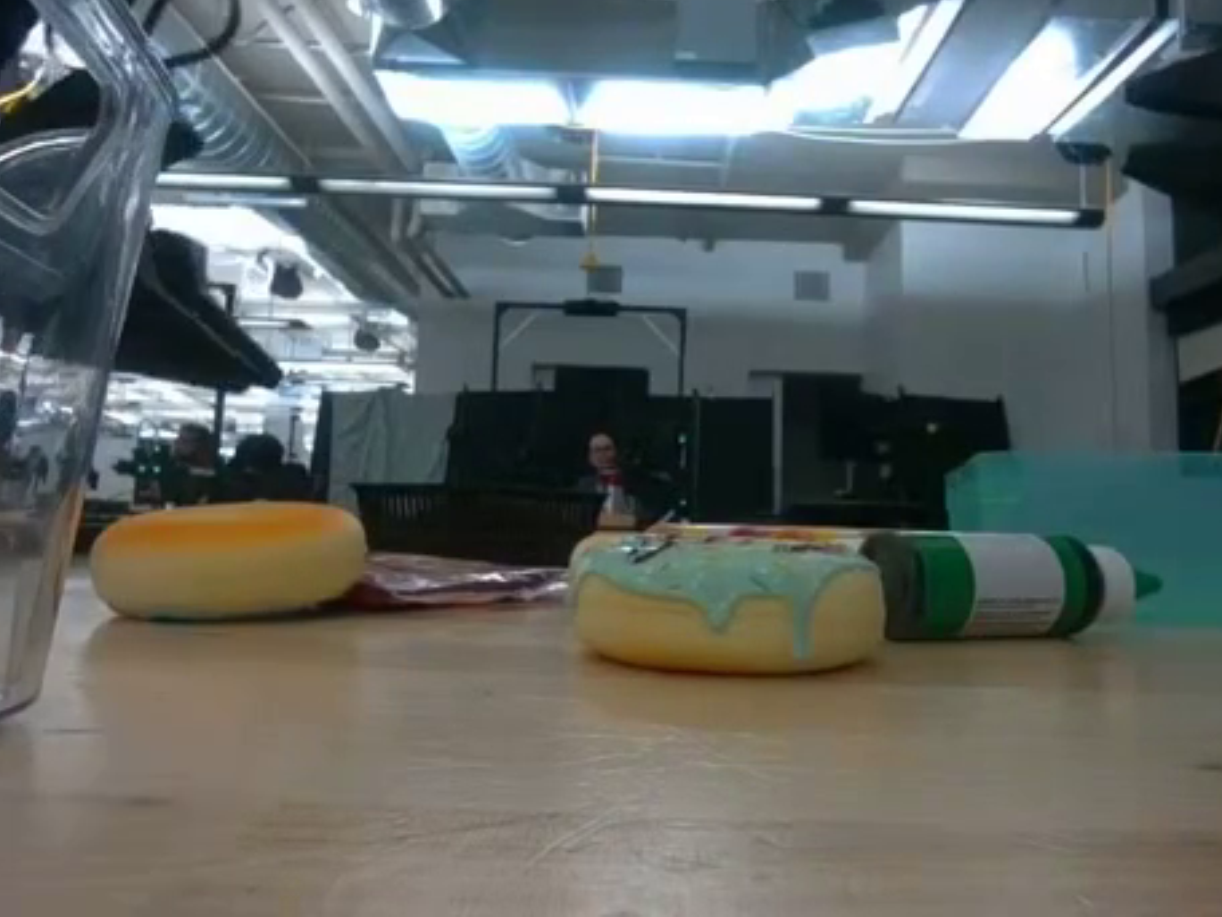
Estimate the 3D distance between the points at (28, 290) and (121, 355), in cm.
3.9
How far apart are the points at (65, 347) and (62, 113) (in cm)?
9.4
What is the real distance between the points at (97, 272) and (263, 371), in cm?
8.8
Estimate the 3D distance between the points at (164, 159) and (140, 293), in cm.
8.6
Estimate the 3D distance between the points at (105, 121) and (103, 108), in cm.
0.5
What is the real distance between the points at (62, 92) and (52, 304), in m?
0.090
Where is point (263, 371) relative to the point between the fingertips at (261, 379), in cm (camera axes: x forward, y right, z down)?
1.8, -0.7, -0.5
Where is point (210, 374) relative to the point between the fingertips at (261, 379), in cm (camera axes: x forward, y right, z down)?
-3.0, -0.8, 0.0
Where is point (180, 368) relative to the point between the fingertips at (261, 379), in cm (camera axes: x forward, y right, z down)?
-3.5, -1.7, -0.2
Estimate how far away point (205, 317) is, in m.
0.412
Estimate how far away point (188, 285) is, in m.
0.411
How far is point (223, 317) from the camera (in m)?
0.412
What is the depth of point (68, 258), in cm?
32.8
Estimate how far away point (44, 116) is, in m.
0.348
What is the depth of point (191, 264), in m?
0.413
